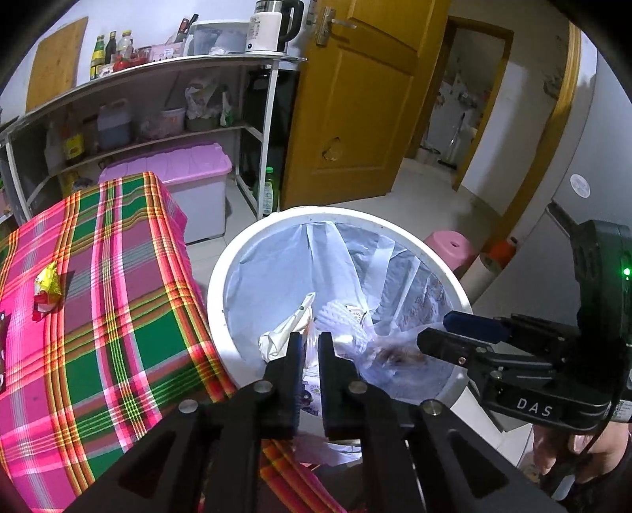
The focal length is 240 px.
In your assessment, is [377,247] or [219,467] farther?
[377,247]

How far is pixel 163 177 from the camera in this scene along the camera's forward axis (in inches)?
25.42

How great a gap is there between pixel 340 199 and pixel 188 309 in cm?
124.5

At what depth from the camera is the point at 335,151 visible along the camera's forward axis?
3.395ft

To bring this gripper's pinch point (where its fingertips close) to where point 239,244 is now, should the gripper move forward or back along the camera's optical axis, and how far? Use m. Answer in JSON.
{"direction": "forward", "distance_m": 0.082}

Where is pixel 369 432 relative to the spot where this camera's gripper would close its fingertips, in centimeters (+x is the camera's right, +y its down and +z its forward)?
(1.6, 0.8, -7.5)

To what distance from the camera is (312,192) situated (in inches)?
44.89

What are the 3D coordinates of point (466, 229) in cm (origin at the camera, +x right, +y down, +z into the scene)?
(112.5, -34.2, 150.9)

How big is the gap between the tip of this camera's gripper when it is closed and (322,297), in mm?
193

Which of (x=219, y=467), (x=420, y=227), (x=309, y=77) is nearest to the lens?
(x=219, y=467)

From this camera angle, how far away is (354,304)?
0.330m

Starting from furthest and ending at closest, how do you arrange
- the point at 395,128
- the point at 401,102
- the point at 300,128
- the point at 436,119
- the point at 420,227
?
1. the point at 436,119
2. the point at 420,227
3. the point at 395,128
4. the point at 401,102
5. the point at 300,128

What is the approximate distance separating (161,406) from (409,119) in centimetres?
156.0

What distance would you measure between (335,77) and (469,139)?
2.968m

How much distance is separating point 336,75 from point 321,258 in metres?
0.890

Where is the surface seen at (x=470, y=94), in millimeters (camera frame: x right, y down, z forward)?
(2145, -2478, 2080)

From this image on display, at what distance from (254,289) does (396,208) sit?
1.412m

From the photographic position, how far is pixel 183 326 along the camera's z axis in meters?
0.155

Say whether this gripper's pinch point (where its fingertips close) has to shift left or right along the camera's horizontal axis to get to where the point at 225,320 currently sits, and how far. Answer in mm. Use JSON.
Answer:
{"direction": "left", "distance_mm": 61}

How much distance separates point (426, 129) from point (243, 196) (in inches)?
94.60

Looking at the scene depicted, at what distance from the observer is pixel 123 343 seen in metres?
0.133

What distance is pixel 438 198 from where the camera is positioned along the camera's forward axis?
5.785 ft

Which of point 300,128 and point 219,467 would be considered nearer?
point 219,467

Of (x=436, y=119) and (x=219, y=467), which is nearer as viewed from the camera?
(x=219, y=467)

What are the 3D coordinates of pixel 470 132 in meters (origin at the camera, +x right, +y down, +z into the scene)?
(2.201, -2.011, 2.421)

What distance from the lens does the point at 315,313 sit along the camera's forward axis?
31.5 centimetres

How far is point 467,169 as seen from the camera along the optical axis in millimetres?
1876
